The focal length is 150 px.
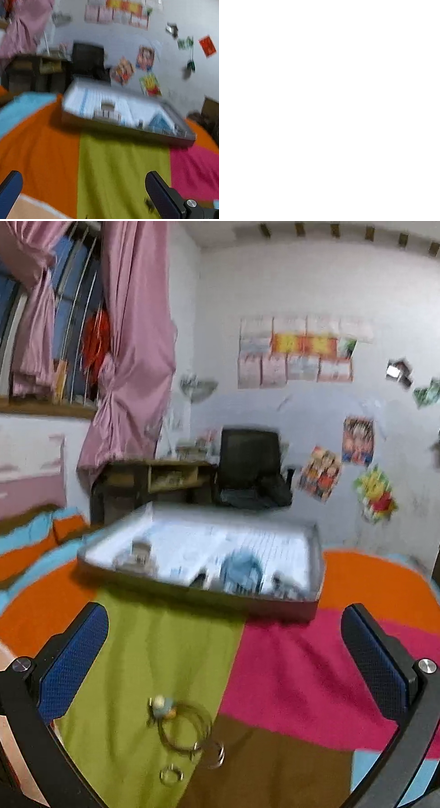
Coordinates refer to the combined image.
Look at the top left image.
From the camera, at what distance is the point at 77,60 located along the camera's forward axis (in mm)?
1780

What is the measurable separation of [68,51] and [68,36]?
26.0 cm

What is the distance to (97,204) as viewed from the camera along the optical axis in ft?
0.644

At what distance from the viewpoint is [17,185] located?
3.12 inches

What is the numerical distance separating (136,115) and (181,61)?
6.991 feet

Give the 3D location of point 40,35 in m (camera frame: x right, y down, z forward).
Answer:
(-0.727, -0.869, 1.381)

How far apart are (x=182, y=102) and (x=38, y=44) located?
2239 mm

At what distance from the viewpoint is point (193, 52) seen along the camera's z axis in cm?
202.3

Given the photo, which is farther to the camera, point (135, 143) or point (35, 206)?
point (135, 143)

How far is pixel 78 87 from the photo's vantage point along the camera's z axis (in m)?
0.498

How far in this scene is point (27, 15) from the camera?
3.632 ft

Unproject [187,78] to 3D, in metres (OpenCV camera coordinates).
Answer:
(1.272, -0.530, 2.136)

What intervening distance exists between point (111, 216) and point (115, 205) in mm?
22

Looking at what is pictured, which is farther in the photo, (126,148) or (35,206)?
(126,148)

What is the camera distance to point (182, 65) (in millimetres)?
2085

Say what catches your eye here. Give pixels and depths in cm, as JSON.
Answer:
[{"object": "shallow tray", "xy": [177, 137], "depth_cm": 32.1}, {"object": "bedspread", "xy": [122, 169], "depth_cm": 26.4}]

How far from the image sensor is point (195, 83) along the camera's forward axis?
7.057ft

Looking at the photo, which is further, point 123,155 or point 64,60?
point 64,60
